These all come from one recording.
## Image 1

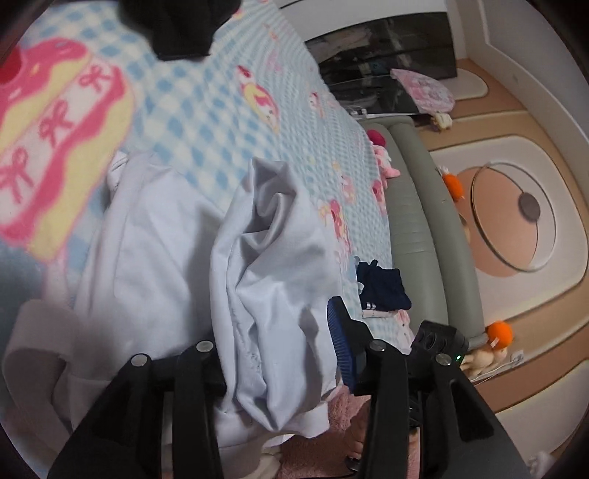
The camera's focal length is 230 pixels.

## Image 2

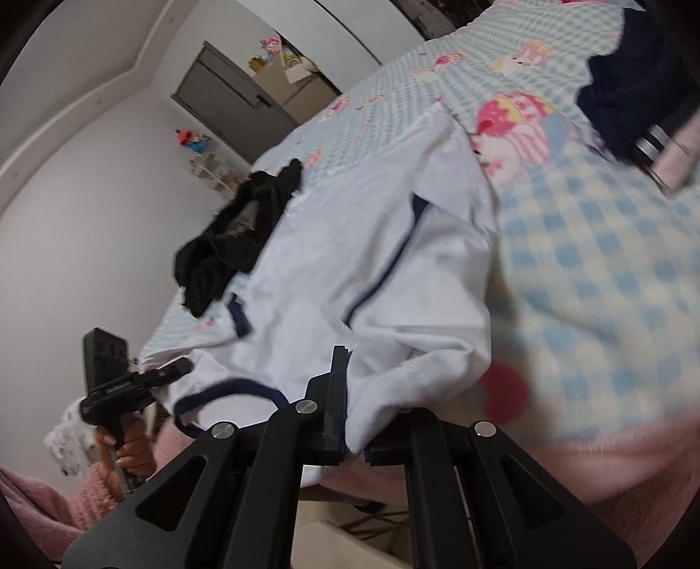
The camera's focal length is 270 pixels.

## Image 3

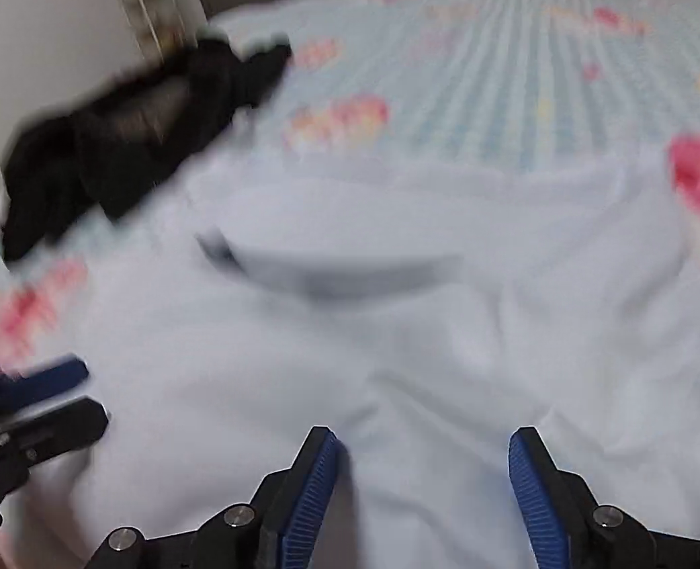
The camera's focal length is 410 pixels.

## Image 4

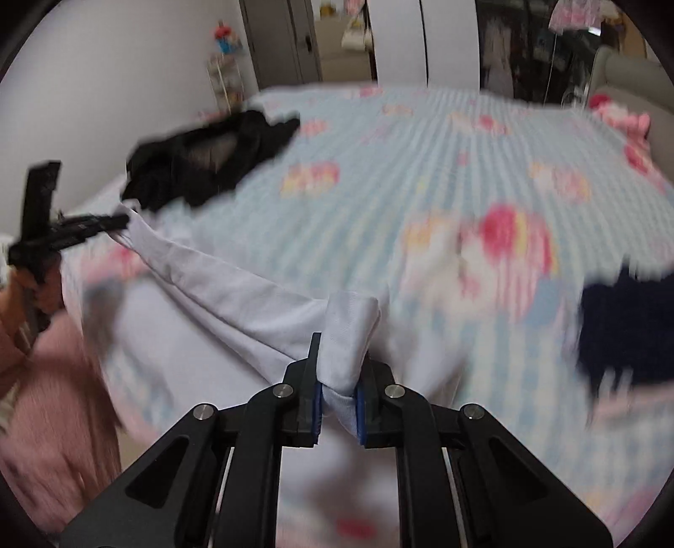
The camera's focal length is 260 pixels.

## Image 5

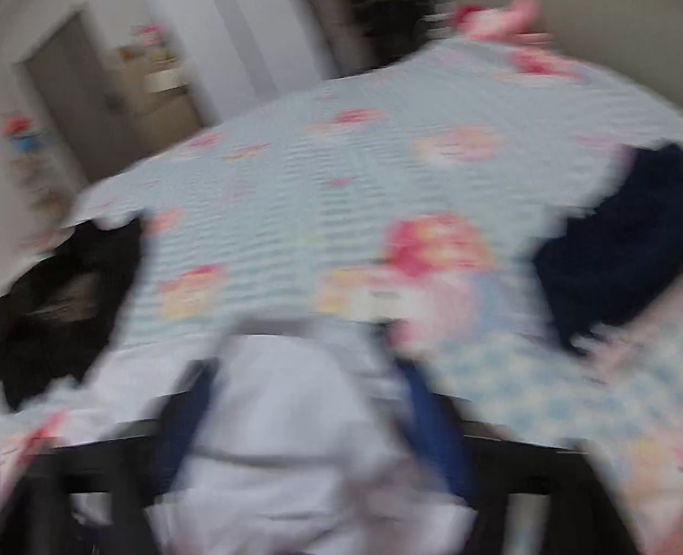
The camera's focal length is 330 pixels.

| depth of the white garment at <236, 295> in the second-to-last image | 17.5 cm |
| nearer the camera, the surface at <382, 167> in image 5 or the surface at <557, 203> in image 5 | The surface at <557, 203> in image 5 |
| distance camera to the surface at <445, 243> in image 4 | 26.9 cm |
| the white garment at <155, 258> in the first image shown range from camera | 10.1 cm |
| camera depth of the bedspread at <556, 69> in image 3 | 37.8 cm |
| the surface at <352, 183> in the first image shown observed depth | 79.5 cm |
